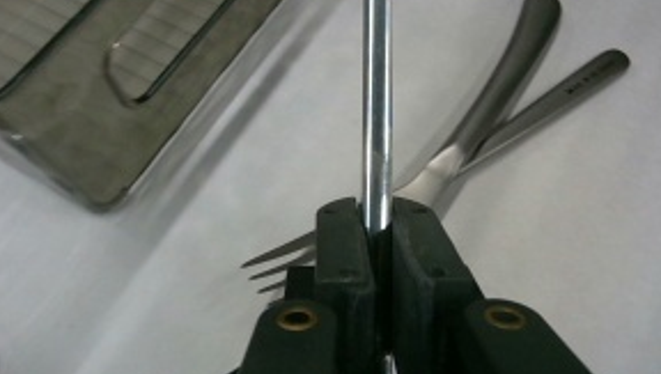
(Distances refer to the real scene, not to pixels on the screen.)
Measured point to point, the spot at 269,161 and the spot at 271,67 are 5 cm apart.
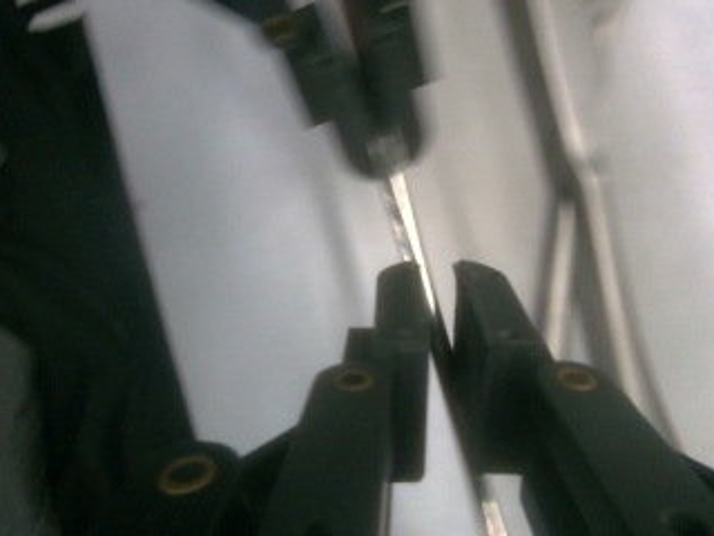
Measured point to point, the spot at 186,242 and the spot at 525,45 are 14 cm apart.
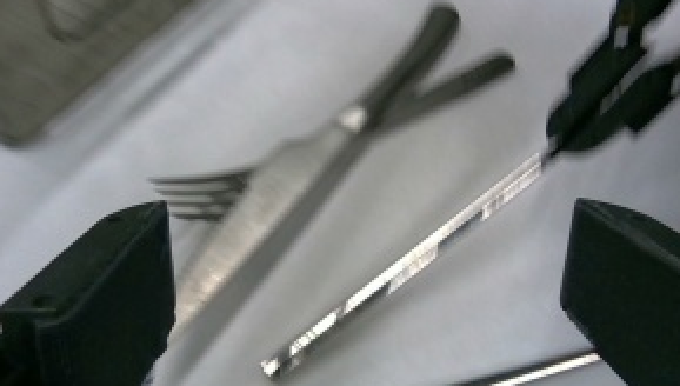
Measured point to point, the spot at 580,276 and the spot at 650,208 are 16 cm apart.
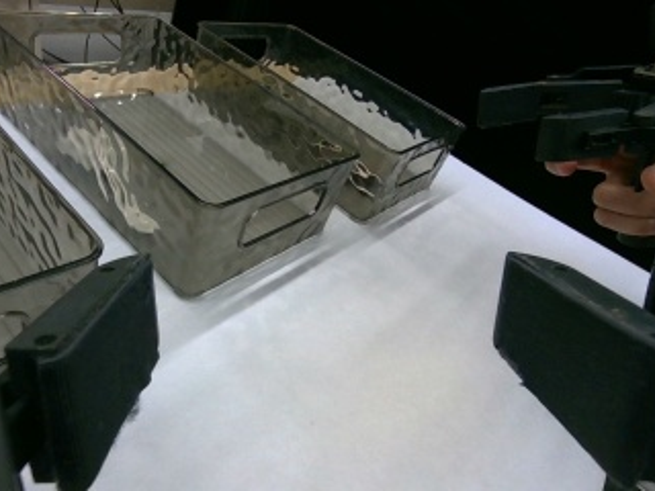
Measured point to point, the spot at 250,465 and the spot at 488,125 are 26 cm apart.
